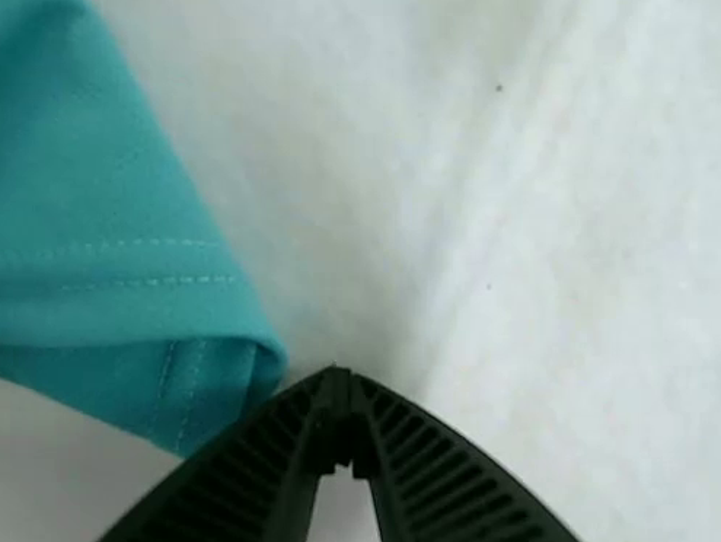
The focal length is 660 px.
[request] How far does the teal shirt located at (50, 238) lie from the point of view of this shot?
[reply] 11.4cm or so.
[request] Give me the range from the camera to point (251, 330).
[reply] 12.3cm, roughly.
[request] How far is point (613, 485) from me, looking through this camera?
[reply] Around 13.3cm.
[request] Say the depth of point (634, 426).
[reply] Estimated at 13.1cm.
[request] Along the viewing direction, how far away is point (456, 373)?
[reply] I'd say 13.5cm.
